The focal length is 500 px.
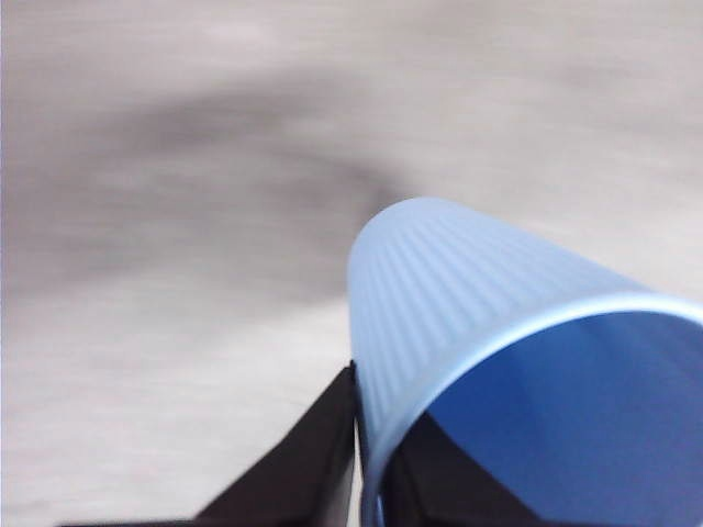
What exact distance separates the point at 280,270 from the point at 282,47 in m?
0.089

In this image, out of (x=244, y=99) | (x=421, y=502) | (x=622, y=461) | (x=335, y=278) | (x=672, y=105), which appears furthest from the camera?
(x=672, y=105)

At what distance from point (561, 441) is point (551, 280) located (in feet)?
0.203

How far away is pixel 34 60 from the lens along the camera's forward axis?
0.552ft

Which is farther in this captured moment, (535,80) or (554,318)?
(535,80)

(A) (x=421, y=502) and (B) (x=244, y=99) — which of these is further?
(B) (x=244, y=99)

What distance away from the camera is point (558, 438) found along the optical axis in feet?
0.473

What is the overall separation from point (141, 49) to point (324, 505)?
170 mm

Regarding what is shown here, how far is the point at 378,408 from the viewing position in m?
0.089

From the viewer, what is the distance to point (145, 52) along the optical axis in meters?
0.180

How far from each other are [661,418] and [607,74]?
0.194m

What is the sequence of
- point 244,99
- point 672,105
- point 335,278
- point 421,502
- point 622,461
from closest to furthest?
point 421,502 < point 622,461 < point 244,99 < point 335,278 < point 672,105

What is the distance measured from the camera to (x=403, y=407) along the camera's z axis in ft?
0.269

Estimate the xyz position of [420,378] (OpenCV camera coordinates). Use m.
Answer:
(0.009, 0.019, 0.082)

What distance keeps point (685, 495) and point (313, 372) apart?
5.70 inches

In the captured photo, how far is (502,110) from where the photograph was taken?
237 mm

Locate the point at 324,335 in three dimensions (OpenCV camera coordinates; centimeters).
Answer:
(-1.8, 3.2, 22.1)

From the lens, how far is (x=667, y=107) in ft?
0.898

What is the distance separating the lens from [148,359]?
196mm

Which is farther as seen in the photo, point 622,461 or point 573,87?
point 573,87

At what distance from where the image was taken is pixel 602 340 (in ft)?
0.479

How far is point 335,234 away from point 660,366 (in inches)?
5.14

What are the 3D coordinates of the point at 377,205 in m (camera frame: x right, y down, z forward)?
(0.005, -0.025, 0.221)
